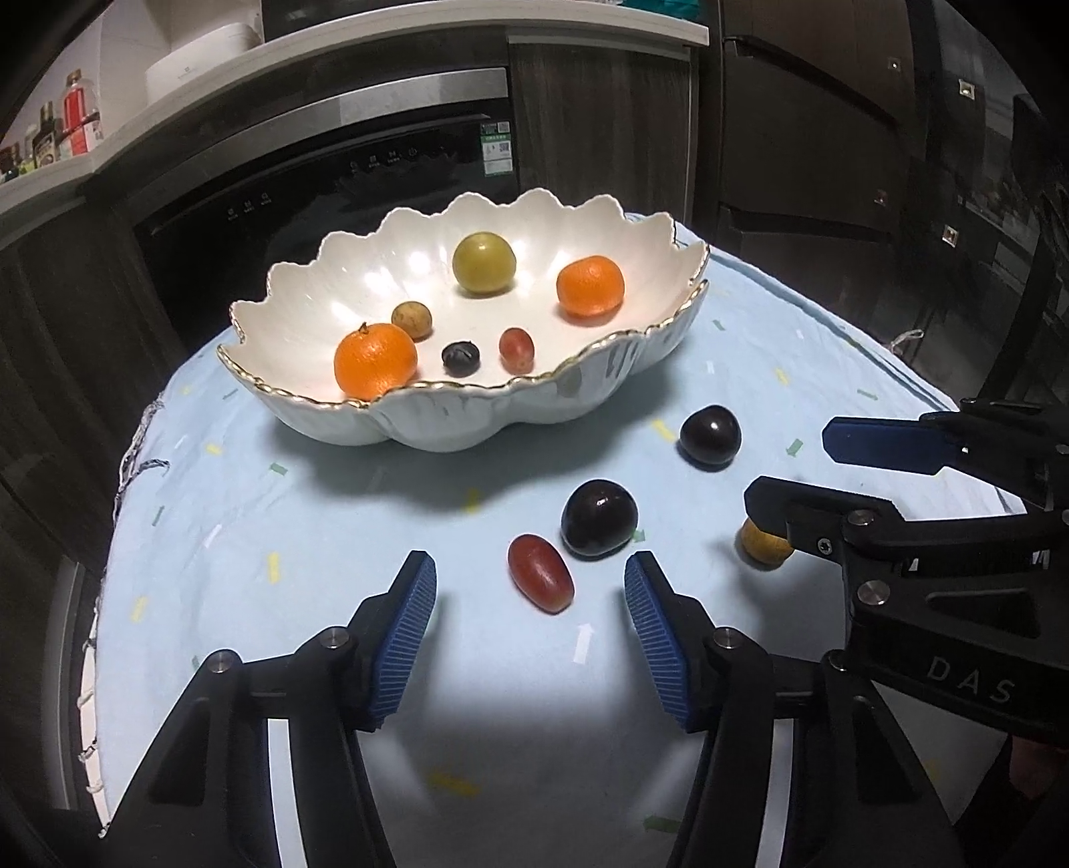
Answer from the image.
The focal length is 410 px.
After applying np.flipud to the image, which would appear lower, the green round fruit at (484, 260) or the red oval fruit at (540, 573)?
Answer:
The green round fruit.
Counting pixel rows from the top of the image, which of the red oval fruit at (540, 573) or the green round fruit at (484, 260) has the higher row index?
Answer:
The red oval fruit.
